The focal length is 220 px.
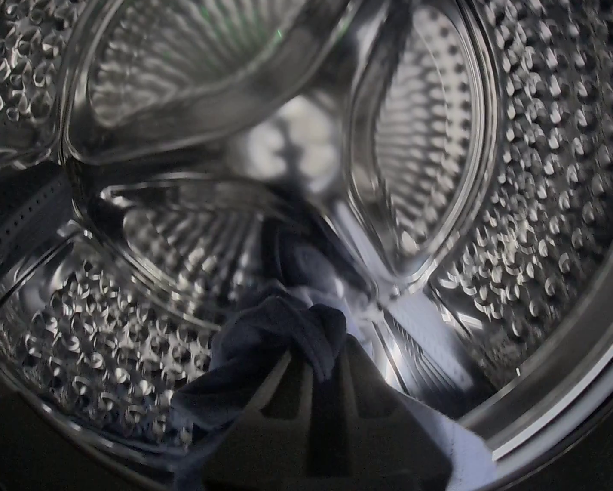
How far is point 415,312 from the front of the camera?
0.885 ft

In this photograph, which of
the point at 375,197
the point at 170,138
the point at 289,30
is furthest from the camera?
the point at 375,197

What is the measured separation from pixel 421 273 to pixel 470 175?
0.15m

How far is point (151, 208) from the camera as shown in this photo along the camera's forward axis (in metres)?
0.21

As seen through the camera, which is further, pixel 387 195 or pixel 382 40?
pixel 387 195

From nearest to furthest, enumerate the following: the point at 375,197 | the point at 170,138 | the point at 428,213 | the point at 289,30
the point at 289,30
the point at 170,138
the point at 375,197
the point at 428,213

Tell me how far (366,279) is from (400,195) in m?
0.12

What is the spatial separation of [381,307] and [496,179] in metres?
0.23

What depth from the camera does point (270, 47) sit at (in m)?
0.14

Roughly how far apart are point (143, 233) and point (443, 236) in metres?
0.37

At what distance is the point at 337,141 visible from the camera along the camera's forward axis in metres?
0.17

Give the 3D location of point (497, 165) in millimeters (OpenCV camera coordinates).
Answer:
(234, -92, 205)

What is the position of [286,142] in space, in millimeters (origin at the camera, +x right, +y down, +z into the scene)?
(-18, -87, 176)

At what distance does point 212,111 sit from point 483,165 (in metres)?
0.31

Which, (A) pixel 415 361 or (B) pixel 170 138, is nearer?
(B) pixel 170 138

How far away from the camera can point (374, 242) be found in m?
0.26

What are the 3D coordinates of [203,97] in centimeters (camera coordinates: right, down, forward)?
(-8.8, -12.0, 15.1)

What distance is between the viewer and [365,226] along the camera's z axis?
23.7cm

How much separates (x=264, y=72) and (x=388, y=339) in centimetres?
32.2

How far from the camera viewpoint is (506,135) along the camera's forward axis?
181 mm

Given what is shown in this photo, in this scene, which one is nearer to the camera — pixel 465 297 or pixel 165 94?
pixel 165 94

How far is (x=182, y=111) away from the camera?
0.514 ft

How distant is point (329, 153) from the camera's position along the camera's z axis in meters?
0.18
